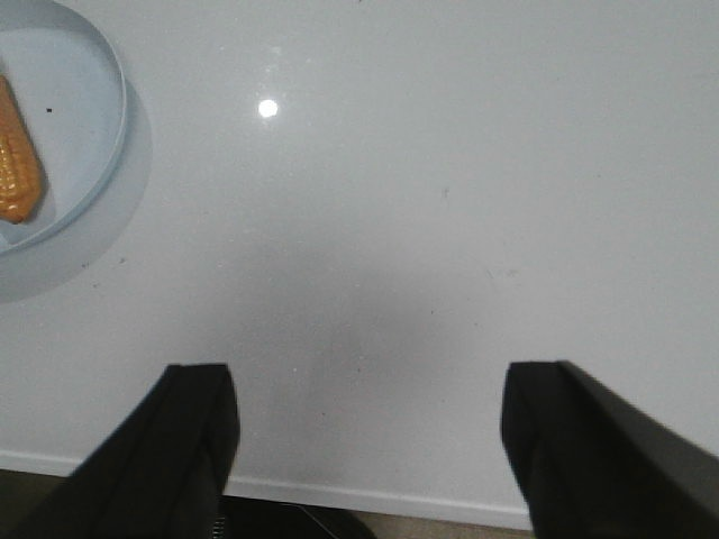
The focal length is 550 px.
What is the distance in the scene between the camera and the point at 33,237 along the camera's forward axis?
325mm

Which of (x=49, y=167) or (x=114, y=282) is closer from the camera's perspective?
(x=114, y=282)

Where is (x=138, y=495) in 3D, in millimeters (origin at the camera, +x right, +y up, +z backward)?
(-29, -32, -75)

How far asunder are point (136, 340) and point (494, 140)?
0.813 ft

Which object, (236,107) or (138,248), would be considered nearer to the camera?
(138,248)

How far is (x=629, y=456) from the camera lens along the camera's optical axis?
79 mm

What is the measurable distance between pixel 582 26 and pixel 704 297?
188mm

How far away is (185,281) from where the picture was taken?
1.088 ft

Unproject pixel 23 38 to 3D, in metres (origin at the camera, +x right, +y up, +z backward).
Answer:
(-0.229, 0.150, -0.384)

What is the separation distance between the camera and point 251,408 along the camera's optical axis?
12.20 inches

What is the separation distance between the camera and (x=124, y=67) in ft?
1.23

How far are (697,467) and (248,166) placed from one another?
12.20 inches

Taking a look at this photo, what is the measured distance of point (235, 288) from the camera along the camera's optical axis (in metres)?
0.33

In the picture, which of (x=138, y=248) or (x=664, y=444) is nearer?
(x=664, y=444)

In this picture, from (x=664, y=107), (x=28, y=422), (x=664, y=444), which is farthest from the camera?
(x=664, y=107)

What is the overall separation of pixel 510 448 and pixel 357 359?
0.21m

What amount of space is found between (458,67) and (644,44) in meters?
0.12

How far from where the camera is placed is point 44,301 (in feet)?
1.09

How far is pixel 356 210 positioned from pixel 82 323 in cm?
17.5

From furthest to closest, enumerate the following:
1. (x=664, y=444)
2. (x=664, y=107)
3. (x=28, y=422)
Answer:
(x=664, y=107) > (x=28, y=422) > (x=664, y=444)

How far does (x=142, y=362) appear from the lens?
0.32 metres

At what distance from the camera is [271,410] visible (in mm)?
309

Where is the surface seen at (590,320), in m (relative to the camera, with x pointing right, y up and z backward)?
(0.133, -0.036, -0.315)
